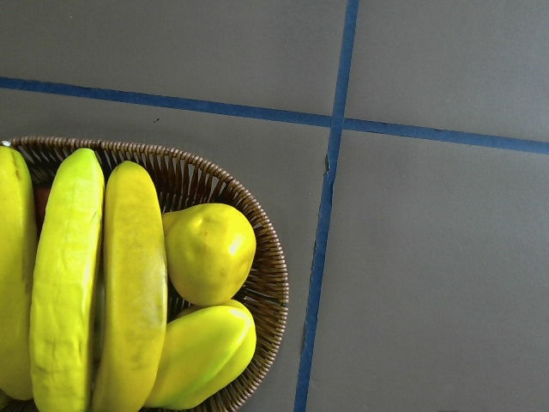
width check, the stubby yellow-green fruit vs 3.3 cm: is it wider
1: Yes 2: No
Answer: 1
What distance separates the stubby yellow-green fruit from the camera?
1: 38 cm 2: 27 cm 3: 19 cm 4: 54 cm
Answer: 2
